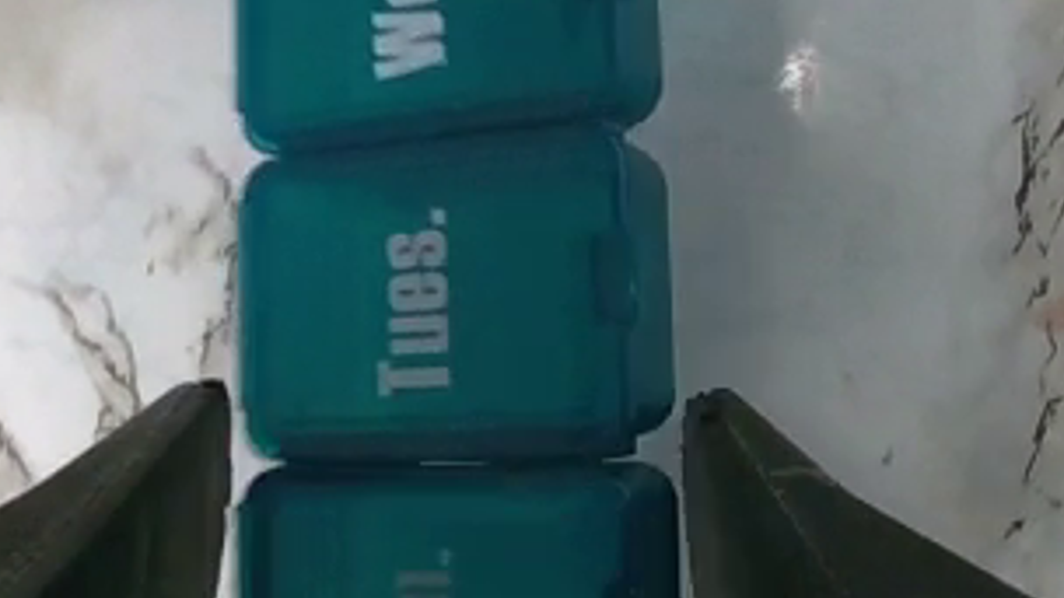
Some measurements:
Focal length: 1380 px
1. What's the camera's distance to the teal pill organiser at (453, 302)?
13 centimeters
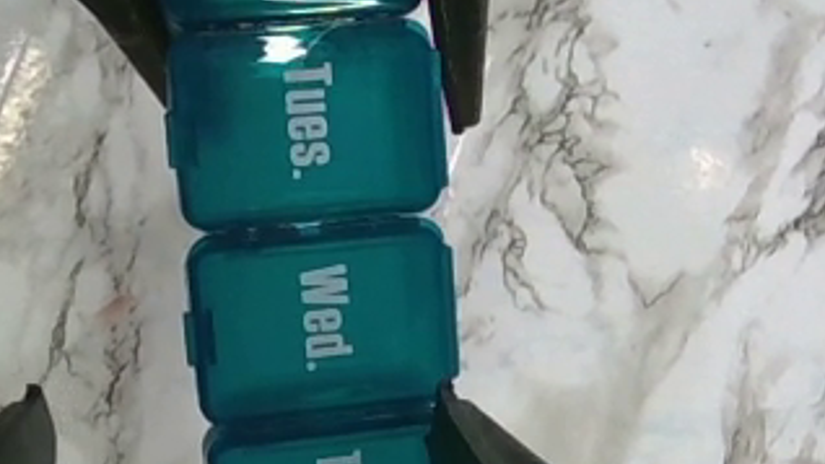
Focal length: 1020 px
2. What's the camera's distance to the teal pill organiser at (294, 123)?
14 centimeters
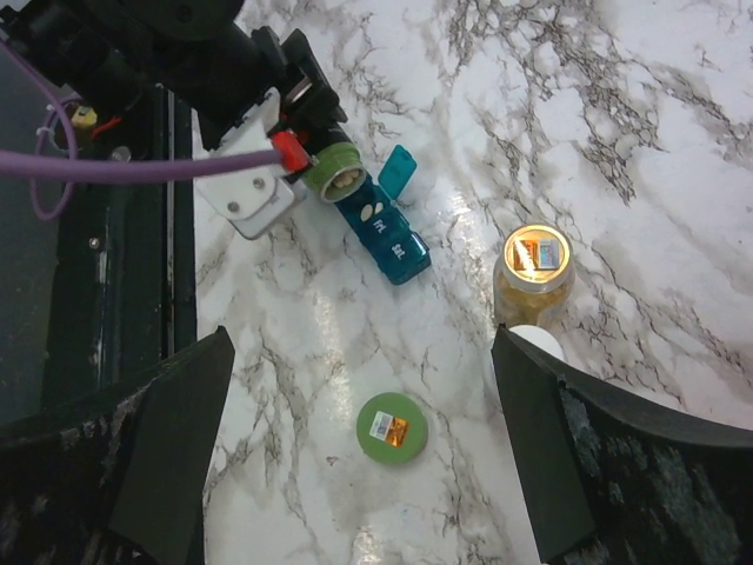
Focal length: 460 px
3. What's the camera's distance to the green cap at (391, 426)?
32 centimeters
